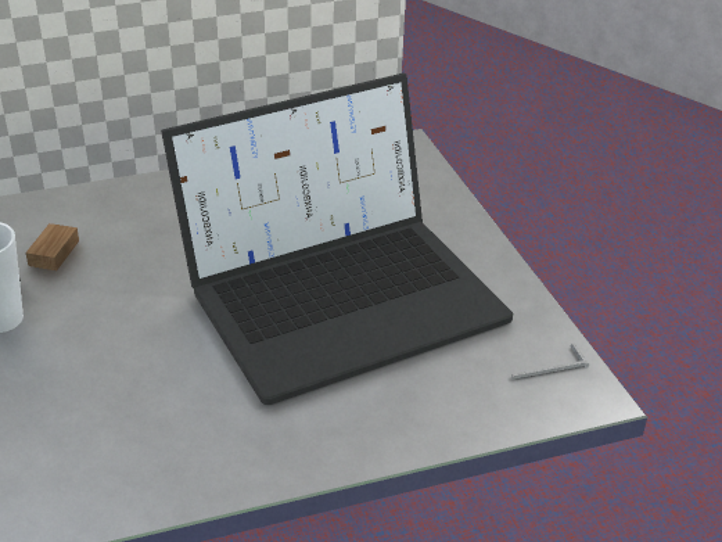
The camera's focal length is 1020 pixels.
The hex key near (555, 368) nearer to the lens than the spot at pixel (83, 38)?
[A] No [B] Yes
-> [B] Yes
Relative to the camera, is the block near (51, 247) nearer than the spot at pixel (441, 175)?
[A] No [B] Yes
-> [B] Yes
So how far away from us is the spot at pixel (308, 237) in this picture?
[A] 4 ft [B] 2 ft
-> [A] 4 ft
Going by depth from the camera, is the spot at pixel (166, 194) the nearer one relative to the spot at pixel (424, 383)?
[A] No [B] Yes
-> [A] No
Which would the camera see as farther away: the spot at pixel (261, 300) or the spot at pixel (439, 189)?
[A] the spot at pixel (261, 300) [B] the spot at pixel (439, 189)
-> [B] the spot at pixel (439, 189)
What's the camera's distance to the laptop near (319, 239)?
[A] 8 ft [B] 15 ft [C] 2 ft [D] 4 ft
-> [D] 4 ft
